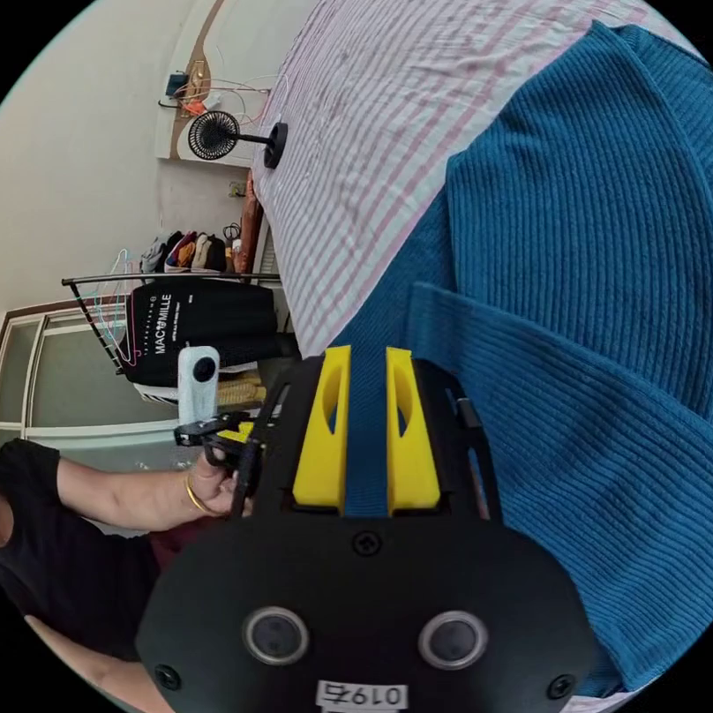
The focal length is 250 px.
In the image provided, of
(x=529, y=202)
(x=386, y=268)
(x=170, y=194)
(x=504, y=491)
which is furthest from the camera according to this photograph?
(x=170, y=194)

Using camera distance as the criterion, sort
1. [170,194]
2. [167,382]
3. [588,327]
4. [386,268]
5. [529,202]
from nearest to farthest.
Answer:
[588,327] → [529,202] → [386,268] → [167,382] → [170,194]

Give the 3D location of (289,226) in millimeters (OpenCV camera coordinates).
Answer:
(-199, -379, 656)

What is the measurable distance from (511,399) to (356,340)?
0.25 metres

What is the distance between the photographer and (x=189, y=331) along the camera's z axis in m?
1.20

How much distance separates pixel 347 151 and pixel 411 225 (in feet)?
0.89

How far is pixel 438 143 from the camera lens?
0.712 feet

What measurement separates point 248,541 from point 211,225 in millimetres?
2232

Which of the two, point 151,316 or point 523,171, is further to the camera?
point 151,316

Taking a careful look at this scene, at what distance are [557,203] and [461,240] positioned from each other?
0.09m

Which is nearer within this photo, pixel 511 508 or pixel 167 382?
pixel 511 508

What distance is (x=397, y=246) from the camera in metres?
0.30

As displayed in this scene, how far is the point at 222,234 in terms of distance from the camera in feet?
5.56

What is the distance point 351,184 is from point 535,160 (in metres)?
0.33

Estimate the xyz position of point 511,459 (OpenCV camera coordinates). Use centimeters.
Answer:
(12.9, 8.8, 17.3)

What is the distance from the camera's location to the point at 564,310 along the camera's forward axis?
0.443ft

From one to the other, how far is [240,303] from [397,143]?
1369 mm

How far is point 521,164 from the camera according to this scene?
139mm

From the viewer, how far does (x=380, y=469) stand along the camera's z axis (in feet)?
1.16

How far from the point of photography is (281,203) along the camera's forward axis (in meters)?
0.72

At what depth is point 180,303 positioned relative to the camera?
48.30 inches

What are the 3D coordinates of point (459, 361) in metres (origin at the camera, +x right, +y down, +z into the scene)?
(0.097, 0.005, 0.221)

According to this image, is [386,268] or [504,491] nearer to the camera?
[504,491]
